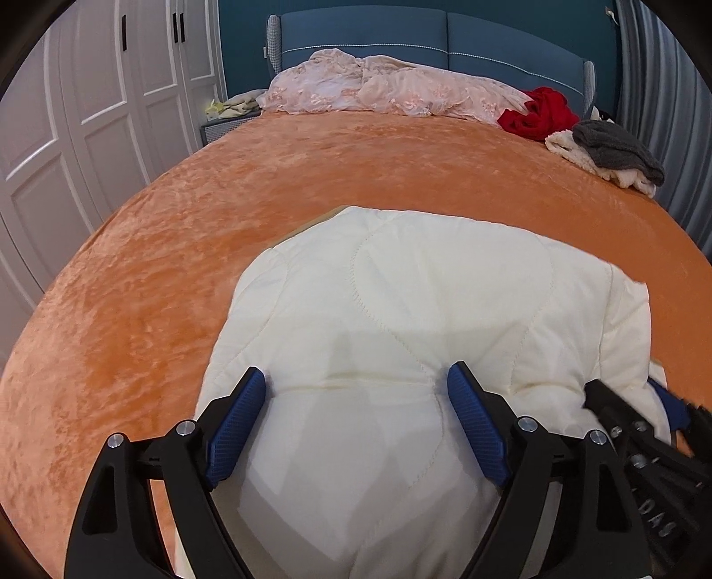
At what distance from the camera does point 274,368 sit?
0.112m

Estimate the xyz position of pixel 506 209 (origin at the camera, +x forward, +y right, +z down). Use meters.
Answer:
(0.324, 0.204, -0.122)

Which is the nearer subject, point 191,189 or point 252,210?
point 252,210

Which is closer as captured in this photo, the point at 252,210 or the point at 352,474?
the point at 352,474

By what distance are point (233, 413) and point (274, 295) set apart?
70 mm

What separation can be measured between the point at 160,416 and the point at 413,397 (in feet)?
0.551

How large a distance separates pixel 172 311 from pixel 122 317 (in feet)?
0.226

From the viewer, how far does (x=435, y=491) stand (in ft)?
0.250

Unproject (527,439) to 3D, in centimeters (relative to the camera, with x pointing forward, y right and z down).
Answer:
(6.3, 5.1, 4.2)

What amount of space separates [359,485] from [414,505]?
0.021 m

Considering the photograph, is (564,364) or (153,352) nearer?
(564,364)

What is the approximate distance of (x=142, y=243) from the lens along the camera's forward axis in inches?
11.26

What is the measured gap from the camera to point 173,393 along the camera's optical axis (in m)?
0.155

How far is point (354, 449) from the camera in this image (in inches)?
3.47

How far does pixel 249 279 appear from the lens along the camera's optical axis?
153 mm

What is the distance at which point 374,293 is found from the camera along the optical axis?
13.0 cm

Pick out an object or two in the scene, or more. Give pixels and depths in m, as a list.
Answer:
- orange bed (177, 222): 0.316 m

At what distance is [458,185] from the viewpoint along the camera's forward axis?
1.212ft
